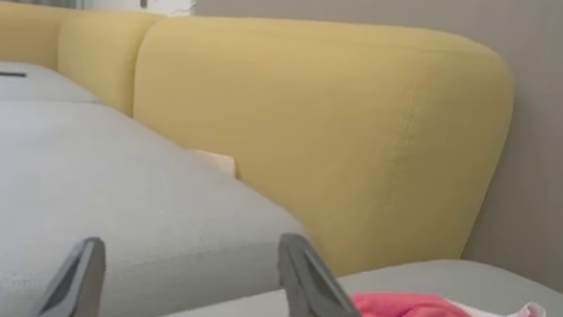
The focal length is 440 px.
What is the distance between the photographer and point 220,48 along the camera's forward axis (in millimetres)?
1136

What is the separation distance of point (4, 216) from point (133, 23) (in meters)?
1.233

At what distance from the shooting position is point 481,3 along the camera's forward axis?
96.7 centimetres

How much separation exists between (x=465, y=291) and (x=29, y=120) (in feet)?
3.282

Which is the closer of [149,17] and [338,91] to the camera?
[338,91]

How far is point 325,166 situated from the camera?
0.833 m

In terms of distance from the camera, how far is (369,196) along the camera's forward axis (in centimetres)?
77.3

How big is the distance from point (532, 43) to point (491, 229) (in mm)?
345

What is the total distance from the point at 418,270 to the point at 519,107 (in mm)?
437

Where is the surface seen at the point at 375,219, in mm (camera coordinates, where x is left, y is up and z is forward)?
(-153, -104, 777)

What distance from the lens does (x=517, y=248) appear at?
0.909 m

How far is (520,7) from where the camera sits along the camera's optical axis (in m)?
0.916

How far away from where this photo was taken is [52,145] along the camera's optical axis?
868 mm

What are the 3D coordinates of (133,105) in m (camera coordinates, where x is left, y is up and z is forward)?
(0.552, 0.204, 1.629)

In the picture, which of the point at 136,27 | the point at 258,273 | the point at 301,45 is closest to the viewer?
the point at 258,273

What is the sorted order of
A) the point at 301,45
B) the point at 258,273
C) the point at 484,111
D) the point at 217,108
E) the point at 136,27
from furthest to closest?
the point at 136,27
the point at 217,108
the point at 301,45
the point at 484,111
the point at 258,273

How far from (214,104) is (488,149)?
604 millimetres

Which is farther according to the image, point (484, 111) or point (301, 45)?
point (301, 45)

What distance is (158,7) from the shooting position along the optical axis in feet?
6.906

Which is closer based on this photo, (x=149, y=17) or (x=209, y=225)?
(x=209, y=225)

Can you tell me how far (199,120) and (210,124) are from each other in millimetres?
63

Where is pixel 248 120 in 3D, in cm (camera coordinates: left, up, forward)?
(7.6, 8.6, 101.9)

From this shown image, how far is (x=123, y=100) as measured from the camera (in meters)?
1.627
